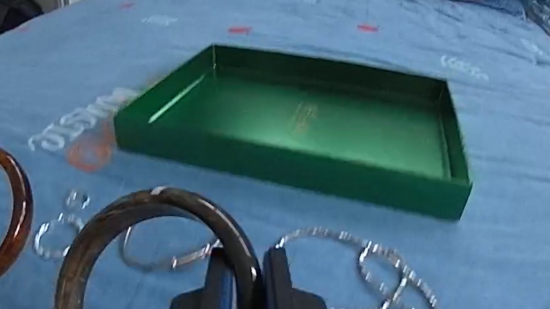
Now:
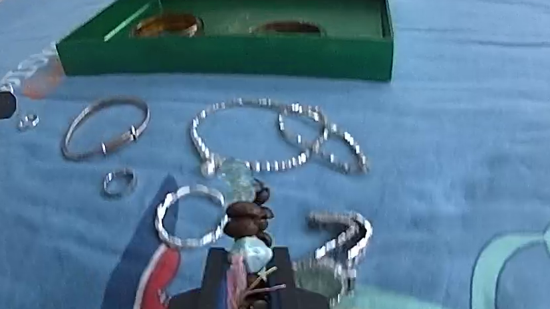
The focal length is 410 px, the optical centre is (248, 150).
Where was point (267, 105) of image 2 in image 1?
[346, 241]
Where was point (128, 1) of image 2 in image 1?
[186, 71]
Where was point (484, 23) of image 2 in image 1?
[537, 153]
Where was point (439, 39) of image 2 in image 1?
[499, 171]
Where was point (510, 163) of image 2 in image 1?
out of view
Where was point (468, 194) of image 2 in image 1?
out of view
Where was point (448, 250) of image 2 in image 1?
out of view
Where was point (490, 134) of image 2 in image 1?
[545, 290]
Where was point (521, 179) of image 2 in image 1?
out of view
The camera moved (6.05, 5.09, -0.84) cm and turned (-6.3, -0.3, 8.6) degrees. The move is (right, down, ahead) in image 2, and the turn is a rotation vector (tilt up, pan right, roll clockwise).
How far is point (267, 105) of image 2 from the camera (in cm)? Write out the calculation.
Match in image 1: (346, 241)
Lens distortion: small
Corrected for the turn = (346, 241) rotated by (6.3, 0.3, -8.6) degrees = (356, 179)
Disparity in x = 356 - 267 = 89 px
Pixels from centre = 356 - 248 = 108 px
Depth = (focal length · move right - pixels from centre · move ahead) / disparity = (410 · 6.05 - 108 · (-0.84)) / 89 = (2480.5 - (-90.72)) / 89 = 2571.22 / 89 = 28.9 cm
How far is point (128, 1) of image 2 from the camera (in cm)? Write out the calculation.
Match in image 1: (186, 71)
Lens distortion: too large to triangulate
Estimated depth ≈ 46.0 cm
